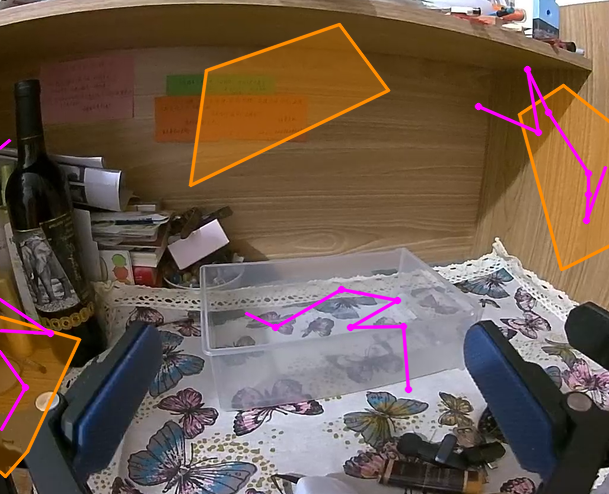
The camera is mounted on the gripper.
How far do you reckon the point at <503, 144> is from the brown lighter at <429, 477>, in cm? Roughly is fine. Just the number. 50
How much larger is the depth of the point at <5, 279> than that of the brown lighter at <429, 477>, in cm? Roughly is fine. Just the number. 7
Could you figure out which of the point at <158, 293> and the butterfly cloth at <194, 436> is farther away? point at <158, 293>
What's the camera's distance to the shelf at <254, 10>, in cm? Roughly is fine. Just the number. 24
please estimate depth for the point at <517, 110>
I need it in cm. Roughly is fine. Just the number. 46
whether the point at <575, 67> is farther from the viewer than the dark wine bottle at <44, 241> Yes.
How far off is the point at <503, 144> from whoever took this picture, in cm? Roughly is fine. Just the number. 51
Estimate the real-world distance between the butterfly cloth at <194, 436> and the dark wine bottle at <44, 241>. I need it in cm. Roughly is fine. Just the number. 21
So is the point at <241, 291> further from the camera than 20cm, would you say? Yes.
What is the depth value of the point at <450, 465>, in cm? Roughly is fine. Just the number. 22
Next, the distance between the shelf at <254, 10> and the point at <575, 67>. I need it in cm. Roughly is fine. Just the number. 38
